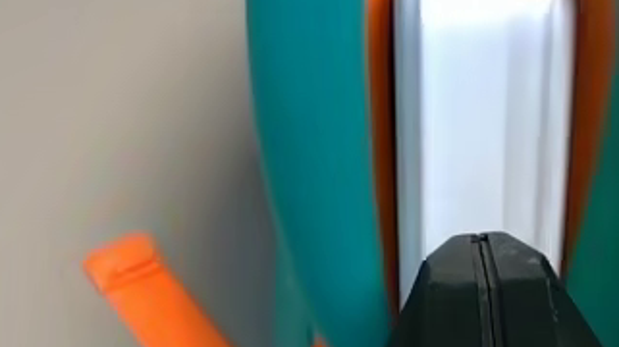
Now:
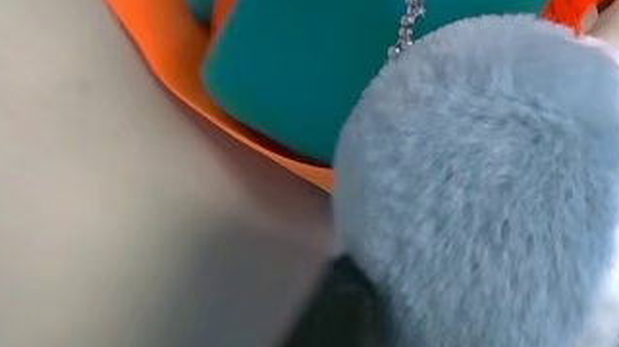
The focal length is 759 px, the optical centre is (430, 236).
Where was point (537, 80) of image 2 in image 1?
out of view
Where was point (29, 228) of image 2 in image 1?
out of view
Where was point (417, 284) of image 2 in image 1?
out of view
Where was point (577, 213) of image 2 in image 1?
out of view
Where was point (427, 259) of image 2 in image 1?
out of view
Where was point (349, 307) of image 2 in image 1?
on the gripper
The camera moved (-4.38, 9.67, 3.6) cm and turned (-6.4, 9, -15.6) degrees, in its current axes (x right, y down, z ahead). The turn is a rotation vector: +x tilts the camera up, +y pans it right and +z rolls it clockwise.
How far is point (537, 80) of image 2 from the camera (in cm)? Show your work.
Same point in image 1: out of view, so can't triangulate
Depth ~ 10.0 cm
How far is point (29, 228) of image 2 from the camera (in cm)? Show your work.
Same point in image 1: out of view, so can't triangulate
Depth ~ 17.1 cm
